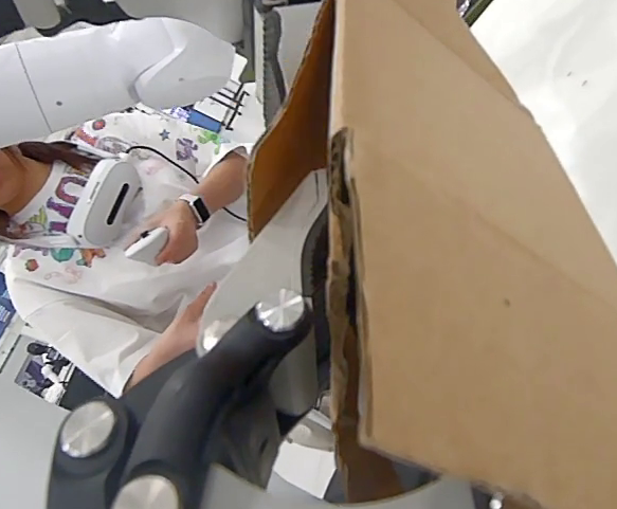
Question: For this image, determine the depth of the surface at (558, 414).
A. 263 millimeters
B. 74 millimeters
C. 139 millimeters
D. 494 millimeters
Answer: B.

Question: Can you tell how far the surface at (394, 138) is from the camera?
A. 125 millimeters
B. 53 millimeters
C. 82 millimeters
Answer: C.

Question: The surface at (242, 291) is how far from the camera?
A. 183 millimeters
B. 95 millimeters
Answer: B.

